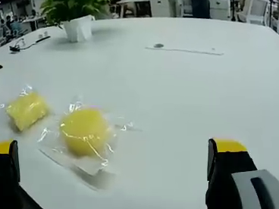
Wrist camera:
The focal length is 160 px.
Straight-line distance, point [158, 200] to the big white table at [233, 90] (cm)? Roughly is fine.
29
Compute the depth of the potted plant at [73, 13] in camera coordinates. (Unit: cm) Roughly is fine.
64
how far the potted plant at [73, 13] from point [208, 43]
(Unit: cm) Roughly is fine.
64
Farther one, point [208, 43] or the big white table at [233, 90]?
point [208, 43]
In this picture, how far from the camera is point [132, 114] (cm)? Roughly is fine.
32
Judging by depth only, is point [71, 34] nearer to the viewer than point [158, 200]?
no
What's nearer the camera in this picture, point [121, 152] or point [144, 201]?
point [144, 201]
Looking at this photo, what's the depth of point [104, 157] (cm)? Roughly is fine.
24
